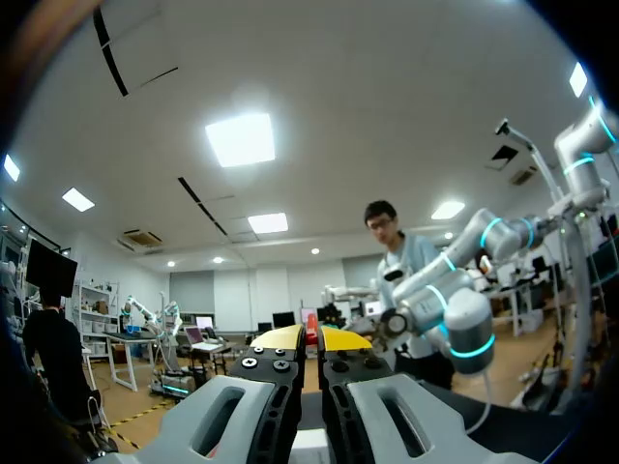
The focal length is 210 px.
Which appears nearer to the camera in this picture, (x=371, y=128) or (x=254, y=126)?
(x=254, y=126)

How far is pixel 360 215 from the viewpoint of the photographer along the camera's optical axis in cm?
358.4

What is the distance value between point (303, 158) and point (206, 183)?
1192 mm

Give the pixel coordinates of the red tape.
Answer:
[310, 324]

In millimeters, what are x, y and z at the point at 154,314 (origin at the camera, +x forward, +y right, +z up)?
(1939, -2091, -997)

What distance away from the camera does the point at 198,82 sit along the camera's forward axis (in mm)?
1022

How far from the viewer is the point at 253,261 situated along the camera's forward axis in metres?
4.83

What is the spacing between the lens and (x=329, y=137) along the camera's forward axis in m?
1.87

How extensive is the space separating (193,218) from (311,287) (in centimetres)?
317.9

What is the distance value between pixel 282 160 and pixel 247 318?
13.693 ft

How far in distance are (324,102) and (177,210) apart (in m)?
2.46

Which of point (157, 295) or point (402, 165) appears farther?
point (157, 295)

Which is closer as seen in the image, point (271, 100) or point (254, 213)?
point (271, 100)

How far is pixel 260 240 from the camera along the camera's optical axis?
3.97m

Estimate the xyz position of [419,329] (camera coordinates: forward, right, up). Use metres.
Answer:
(0.368, 0.225, -0.195)

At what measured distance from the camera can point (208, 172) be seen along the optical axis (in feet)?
6.56

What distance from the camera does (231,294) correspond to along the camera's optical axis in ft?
16.27

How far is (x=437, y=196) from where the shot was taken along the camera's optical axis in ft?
10.41
